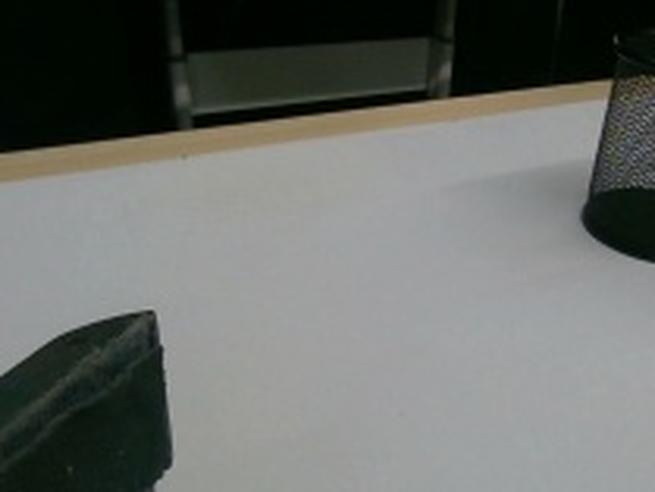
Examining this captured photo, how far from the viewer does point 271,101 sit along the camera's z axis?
5.933 ft

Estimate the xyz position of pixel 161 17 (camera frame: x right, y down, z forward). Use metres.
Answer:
(-0.358, -0.505, 1.624)

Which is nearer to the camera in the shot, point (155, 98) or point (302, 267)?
point (302, 267)

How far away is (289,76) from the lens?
1797 millimetres

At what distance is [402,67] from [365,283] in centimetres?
169.2

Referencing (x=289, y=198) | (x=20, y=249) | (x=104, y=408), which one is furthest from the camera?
(x=289, y=198)

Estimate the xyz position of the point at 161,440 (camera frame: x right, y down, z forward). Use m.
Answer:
(-0.021, 0.025, 0.089)

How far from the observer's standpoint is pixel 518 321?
0.291m

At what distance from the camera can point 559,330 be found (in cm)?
28.4

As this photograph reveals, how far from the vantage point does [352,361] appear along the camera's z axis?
269 millimetres

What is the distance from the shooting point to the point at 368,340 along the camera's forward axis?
0.922 feet

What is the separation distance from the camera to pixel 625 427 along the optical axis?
0.232 meters

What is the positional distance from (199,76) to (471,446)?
1581 millimetres

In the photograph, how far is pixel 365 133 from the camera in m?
0.481

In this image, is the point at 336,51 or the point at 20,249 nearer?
the point at 20,249

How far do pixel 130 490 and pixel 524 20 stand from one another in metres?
2.110

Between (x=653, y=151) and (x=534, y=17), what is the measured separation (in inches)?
72.37

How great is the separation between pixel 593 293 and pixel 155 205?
23.3cm

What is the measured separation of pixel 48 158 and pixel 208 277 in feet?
0.577

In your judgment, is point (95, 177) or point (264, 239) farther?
point (95, 177)

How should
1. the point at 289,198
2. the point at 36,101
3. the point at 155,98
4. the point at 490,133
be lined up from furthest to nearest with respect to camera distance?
the point at 155,98 → the point at 36,101 → the point at 490,133 → the point at 289,198

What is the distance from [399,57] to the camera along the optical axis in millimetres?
1901

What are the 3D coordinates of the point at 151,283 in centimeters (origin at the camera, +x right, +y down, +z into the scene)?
(-7.7, 1.7, 31.9)
